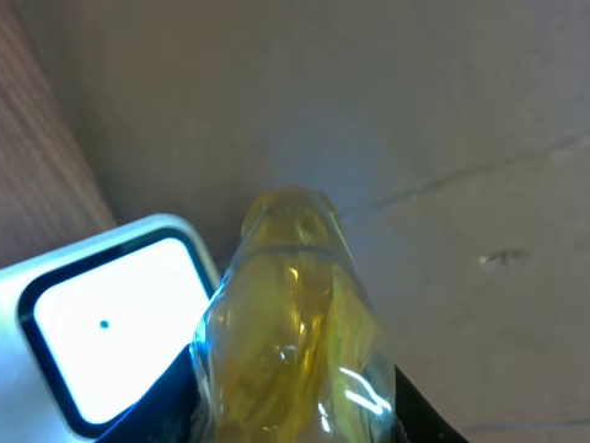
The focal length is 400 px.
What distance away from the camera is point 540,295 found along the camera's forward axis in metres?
0.200

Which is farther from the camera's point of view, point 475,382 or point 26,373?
point 475,382

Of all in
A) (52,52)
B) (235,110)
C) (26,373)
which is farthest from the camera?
(52,52)

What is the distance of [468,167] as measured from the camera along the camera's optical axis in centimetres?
19.6

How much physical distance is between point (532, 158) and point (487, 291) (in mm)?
71

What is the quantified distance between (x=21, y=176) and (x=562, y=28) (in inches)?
11.48

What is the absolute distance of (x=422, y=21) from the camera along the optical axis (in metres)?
0.188

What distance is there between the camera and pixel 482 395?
225 mm

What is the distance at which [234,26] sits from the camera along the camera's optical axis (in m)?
0.223

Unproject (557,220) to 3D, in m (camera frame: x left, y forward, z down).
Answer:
(-0.125, 0.188, 0.000)

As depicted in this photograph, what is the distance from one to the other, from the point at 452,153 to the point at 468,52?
47mm

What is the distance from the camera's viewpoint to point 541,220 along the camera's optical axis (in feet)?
0.624

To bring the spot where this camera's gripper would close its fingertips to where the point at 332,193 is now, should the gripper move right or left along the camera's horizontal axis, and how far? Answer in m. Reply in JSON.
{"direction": "right", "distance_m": 0.022}

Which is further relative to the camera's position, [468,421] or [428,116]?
[468,421]

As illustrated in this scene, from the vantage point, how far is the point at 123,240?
0.184 meters

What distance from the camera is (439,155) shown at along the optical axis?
200mm

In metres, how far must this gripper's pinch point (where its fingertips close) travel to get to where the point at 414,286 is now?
0.145

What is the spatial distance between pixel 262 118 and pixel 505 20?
129 mm

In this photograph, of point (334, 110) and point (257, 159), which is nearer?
point (334, 110)

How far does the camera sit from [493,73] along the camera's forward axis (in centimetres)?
18.2

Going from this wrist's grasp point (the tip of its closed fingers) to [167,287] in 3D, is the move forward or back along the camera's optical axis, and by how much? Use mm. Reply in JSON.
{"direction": "forward", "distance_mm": 97}

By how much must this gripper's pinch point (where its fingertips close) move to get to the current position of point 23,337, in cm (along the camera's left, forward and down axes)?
(10.3, 5.6, 1.0)

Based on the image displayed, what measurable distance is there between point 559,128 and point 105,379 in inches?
8.93

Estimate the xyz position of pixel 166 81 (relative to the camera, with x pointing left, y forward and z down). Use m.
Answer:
(0.081, 0.250, -0.088)

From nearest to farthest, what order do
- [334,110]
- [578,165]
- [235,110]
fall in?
1. [578,165]
2. [334,110]
3. [235,110]

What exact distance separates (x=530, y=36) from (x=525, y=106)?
30 millimetres

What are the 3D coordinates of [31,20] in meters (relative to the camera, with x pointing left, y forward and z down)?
(0.184, 0.274, -0.140)
